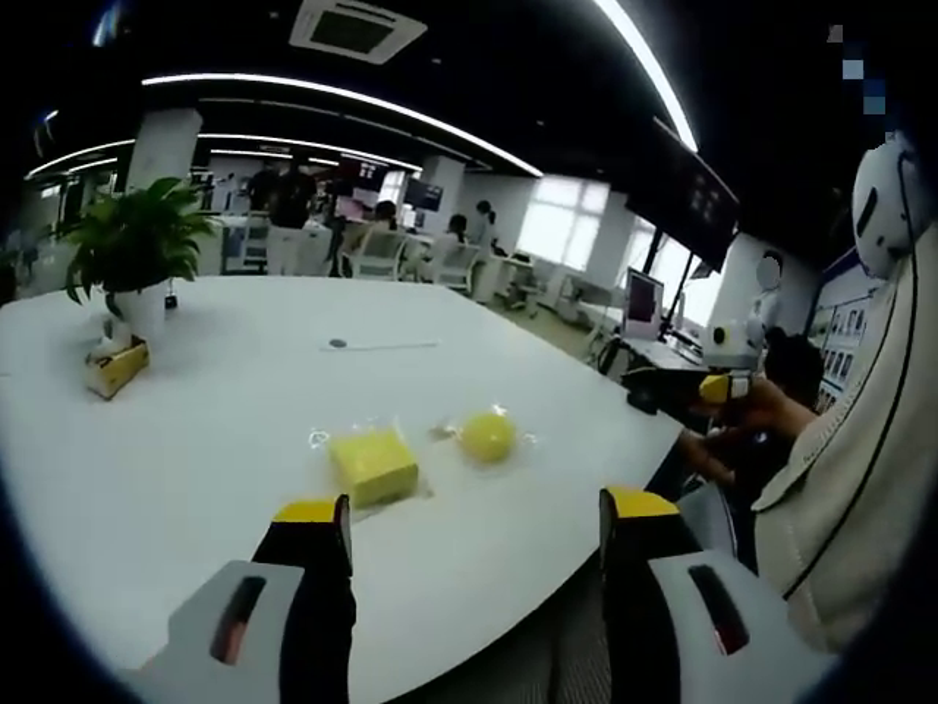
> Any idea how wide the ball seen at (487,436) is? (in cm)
Somewhere near 7.9cm.
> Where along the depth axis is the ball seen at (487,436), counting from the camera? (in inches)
Estimated at 16.8in.
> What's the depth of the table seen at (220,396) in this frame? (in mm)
About 352mm.
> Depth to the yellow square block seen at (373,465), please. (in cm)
Its depth is about 30.9cm.
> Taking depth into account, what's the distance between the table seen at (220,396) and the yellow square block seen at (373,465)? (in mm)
They're about 286mm apart.
